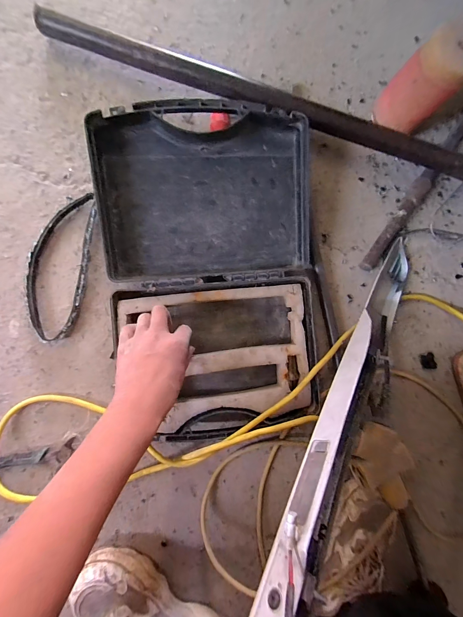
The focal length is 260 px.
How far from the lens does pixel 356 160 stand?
18.65 inches

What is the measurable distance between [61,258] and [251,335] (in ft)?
1.033

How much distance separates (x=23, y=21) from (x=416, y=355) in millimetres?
834

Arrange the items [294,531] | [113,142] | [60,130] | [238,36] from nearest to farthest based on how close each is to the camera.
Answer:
[294,531] → [113,142] → [60,130] → [238,36]

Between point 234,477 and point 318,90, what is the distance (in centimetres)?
67.5

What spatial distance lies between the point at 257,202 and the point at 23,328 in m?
0.397

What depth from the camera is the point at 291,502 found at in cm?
25.6

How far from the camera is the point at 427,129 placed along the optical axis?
49.9cm

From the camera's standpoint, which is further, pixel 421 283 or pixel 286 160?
pixel 421 283

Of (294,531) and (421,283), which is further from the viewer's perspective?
(421,283)

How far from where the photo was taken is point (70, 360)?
15.68 inches

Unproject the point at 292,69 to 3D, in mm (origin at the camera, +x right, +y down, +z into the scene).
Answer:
(106, -419, 464)

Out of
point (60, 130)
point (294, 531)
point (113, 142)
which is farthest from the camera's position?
point (60, 130)

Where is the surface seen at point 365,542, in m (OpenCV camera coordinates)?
(0.191, 0.334, 0.378)

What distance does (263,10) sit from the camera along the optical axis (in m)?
0.459

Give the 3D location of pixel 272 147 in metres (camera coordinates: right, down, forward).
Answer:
(0.061, -0.240, 0.393)

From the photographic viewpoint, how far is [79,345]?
15.78 inches

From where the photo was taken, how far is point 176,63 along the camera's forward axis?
1.291ft

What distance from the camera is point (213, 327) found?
41.7cm

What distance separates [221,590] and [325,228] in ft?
2.030

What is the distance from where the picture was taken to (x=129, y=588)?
364mm

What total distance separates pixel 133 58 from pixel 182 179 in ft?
0.655

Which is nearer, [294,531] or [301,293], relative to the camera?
[294,531]
